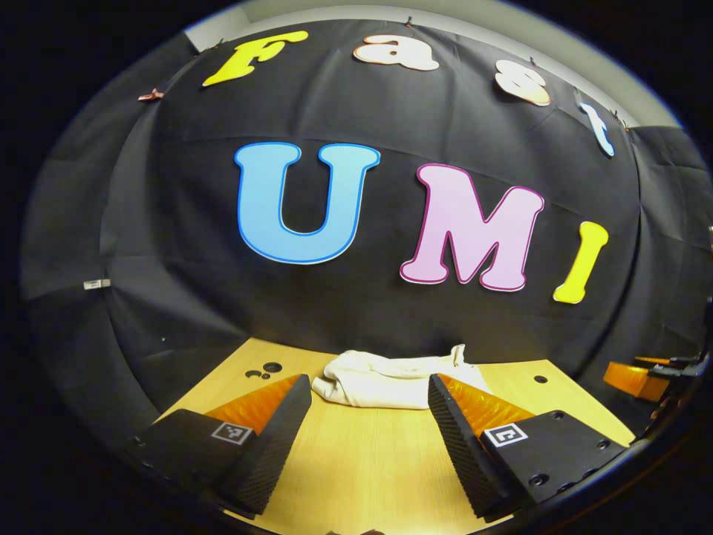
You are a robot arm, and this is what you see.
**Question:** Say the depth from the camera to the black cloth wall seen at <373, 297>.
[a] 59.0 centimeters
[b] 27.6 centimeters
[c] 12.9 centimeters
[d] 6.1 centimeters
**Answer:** a

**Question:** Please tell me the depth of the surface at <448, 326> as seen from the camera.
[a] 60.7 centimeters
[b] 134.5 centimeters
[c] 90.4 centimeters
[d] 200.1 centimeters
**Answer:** a

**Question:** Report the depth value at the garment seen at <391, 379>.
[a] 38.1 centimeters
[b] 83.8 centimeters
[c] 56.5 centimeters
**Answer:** c

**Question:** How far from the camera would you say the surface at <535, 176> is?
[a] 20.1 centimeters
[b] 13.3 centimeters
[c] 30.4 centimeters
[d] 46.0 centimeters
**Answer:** d

